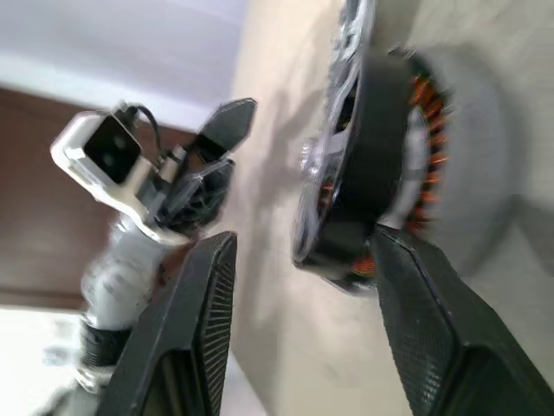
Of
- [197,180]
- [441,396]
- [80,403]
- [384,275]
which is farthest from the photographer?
[80,403]

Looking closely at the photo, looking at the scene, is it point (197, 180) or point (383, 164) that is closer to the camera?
point (383, 164)

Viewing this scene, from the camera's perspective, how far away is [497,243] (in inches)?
3.65

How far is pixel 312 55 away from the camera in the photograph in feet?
0.916

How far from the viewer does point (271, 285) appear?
0.935ft

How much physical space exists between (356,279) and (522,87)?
7.6cm

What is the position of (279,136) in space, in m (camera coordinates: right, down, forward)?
(0.006, -0.069, 0.323)

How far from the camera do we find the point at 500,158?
0.093 metres

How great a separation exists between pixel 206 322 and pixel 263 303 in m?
0.239

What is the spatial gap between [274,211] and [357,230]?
208 mm

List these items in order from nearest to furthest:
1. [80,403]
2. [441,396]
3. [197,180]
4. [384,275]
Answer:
[441,396]
[384,275]
[197,180]
[80,403]

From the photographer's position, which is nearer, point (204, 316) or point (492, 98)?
point (204, 316)

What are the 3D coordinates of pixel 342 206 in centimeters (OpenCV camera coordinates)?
(1.9, -0.1, 9.4)

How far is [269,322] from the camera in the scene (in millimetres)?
275

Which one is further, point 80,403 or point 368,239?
point 80,403

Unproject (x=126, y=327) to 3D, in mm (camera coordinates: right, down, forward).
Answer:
(-132, 107, 304)

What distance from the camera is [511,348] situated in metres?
0.058

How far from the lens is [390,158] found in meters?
0.092

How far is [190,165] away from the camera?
0.853ft

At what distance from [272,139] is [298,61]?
0.077 metres

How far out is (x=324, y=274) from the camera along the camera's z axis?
0.115 meters

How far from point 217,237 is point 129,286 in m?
0.237

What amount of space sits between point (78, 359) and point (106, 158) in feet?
0.668
